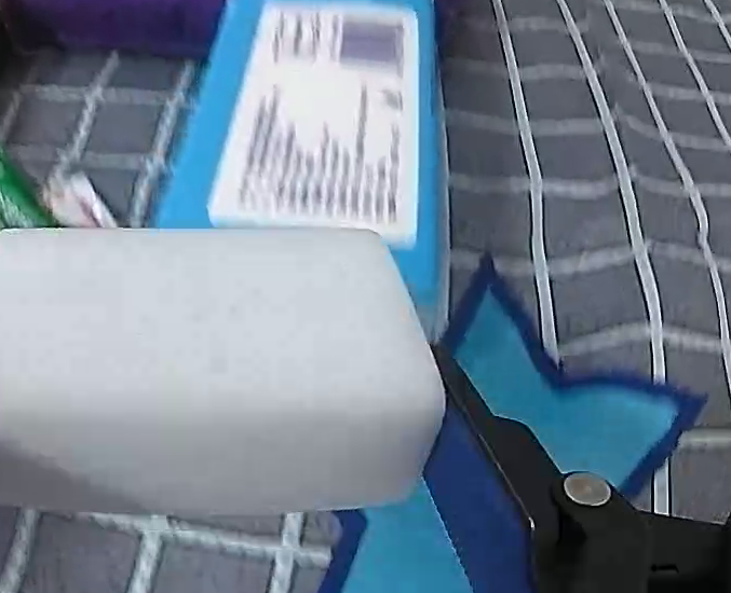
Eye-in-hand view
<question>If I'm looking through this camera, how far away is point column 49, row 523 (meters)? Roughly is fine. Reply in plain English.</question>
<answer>Along the camera's viewing axis, point column 49, row 523 is 0.20 m out.</answer>
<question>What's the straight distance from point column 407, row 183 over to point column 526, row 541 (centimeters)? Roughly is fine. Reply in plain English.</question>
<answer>Between point column 407, row 183 and point column 526, row 541, the distance is 15 cm.</answer>
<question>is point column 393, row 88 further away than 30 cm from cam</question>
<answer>No</answer>
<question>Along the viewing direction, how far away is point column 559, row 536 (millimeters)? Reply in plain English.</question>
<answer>In camera coordinates, point column 559, row 536 has a depth of 80 mm.</answer>
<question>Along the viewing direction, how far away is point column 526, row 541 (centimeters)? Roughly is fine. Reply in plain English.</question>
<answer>The camera is separated from point column 526, row 541 by 8 cm.</answer>
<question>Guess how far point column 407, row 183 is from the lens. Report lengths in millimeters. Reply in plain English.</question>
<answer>From the viewpoint of this photo, point column 407, row 183 is 209 mm away.</answer>
